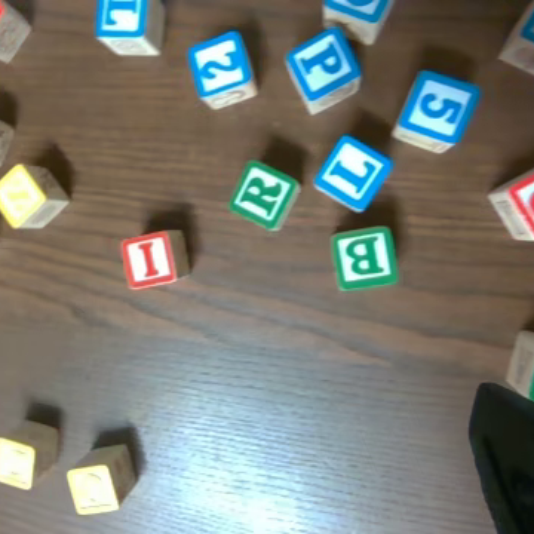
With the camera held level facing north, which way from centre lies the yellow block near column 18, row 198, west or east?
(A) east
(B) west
(B) west
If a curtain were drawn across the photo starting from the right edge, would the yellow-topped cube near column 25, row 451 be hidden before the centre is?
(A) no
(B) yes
(A) no
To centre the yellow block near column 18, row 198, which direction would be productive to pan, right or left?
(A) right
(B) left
(B) left
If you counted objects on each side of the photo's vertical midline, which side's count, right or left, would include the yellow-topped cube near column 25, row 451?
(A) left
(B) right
(A) left
